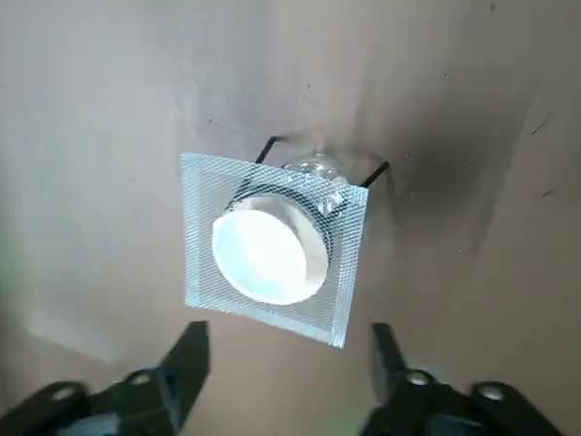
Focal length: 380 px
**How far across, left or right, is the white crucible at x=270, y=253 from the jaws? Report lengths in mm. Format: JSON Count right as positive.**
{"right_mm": -19}

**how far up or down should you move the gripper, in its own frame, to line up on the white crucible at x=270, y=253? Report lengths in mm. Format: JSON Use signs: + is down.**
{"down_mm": -11}

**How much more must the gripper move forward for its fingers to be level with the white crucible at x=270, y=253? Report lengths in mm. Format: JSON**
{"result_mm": 90}

